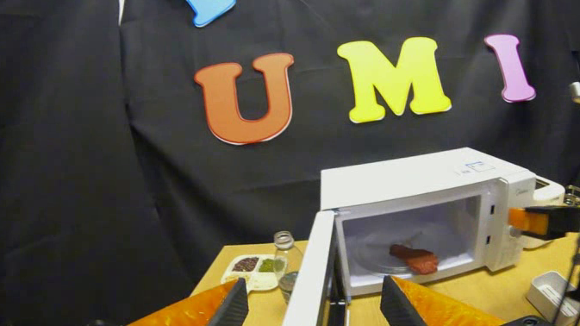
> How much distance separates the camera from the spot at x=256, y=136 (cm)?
85.8
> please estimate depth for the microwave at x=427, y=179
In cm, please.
46.5
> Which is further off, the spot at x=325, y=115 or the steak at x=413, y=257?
spot at x=325, y=115
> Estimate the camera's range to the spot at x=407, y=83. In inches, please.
32.1
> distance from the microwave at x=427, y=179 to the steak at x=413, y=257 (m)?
0.199
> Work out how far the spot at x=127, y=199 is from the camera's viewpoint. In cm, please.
78.5
